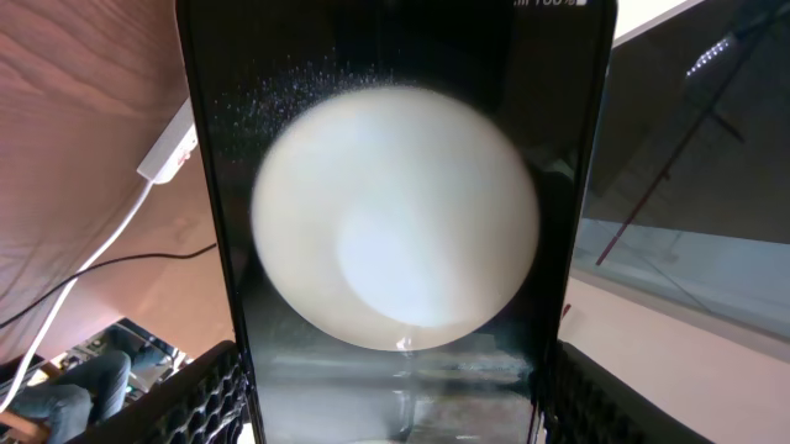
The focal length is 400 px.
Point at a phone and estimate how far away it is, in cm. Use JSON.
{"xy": [395, 185], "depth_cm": 7.6}
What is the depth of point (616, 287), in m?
2.938
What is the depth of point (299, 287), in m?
0.083
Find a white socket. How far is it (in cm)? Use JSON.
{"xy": [167, 146], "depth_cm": 49.8}
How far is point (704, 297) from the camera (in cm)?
249.3
